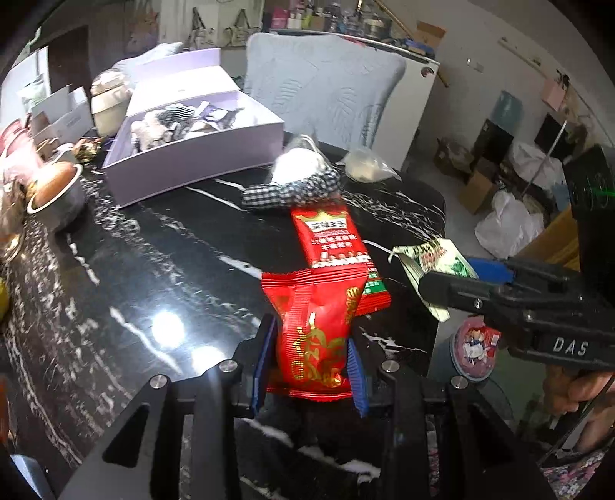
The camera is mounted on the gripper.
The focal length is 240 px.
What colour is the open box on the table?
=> The open box is light purple.
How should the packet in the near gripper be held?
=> Gently, without crushing it.
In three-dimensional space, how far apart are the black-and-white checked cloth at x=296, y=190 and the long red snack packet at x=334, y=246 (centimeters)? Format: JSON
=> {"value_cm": 6.4}
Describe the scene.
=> A black gripper reaches over a dark marbled table with shiny snack packets on it, and a second gripper marked DAS comes in from the right. An open box of fabric items sits near the back of the table. Behind it are a covered chair and a cluttered room.
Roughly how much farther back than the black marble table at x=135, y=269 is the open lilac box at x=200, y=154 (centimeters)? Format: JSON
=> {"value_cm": 5.7}
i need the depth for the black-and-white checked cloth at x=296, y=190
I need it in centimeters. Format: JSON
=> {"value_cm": 21.4}
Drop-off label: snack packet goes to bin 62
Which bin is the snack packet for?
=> The snack packet goes to bin 62.
